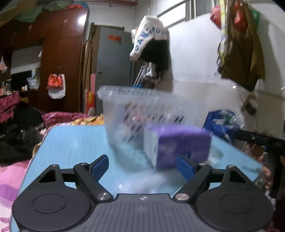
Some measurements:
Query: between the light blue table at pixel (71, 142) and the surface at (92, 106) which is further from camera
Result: The surface at (92, 106)
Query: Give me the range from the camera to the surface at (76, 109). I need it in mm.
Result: 2160 mm
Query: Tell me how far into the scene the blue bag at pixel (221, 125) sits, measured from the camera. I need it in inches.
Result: 28.5 in
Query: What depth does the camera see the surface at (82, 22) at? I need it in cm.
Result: 161.2 cm
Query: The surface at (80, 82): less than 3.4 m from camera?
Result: Yes
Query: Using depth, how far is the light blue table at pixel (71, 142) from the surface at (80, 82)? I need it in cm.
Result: 225.7 cm
